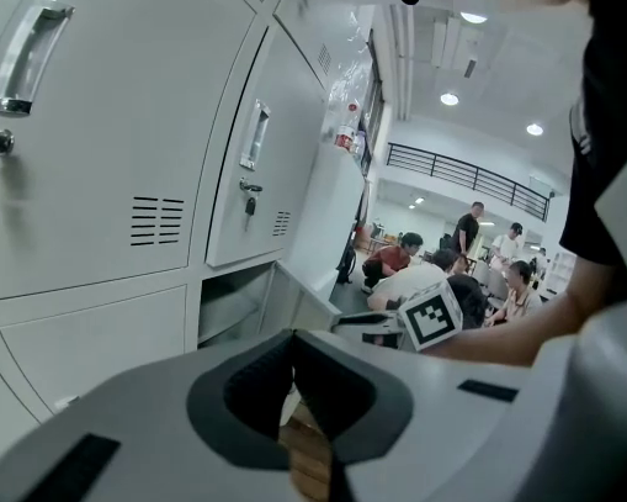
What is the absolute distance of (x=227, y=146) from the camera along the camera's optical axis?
0.233 m

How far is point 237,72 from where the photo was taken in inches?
7.24

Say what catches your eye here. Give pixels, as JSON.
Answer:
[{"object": "door", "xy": [307, 292]}]

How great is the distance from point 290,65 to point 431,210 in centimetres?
618.2

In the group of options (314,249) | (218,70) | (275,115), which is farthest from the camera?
(314,249)

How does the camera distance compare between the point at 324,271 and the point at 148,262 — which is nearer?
the point at 148,262

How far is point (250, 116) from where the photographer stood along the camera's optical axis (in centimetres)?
22.7

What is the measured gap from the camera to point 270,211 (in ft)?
1.242

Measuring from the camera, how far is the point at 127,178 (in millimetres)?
128

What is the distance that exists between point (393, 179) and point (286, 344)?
20.732ft

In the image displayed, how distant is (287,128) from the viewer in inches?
12.85

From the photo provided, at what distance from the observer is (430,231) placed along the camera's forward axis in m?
5.265

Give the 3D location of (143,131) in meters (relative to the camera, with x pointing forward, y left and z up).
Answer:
(0.123, 0.174, 0.124)

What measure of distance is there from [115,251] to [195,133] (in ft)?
0.567

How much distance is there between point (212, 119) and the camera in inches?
7.49

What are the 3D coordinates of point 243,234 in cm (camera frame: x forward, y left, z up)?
(31.9, 12.7, 2.9)

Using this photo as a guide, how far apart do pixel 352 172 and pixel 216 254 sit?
0.597m

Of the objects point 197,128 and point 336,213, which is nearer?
point 197,128
